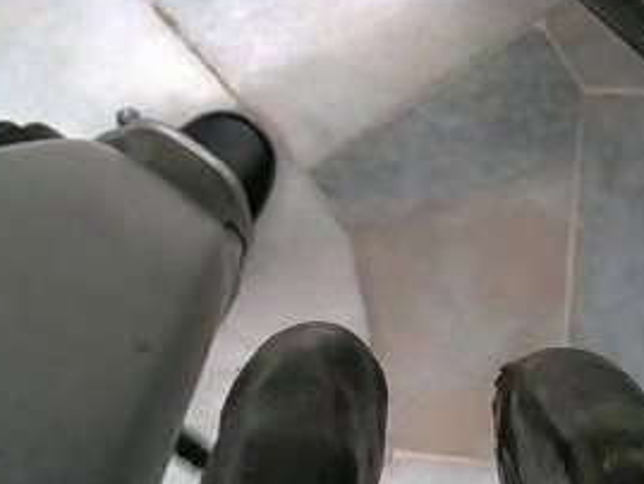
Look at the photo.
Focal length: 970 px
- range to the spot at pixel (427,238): 63.8 cm
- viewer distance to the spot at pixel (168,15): 61.0 cm
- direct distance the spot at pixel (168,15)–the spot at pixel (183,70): 3.3 cm
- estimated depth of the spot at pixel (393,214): 63.5 cm
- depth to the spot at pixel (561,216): 63.6 cm
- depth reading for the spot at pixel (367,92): 62.1 cm
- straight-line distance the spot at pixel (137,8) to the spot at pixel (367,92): 14.8 cm
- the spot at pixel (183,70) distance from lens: 61.6 cm
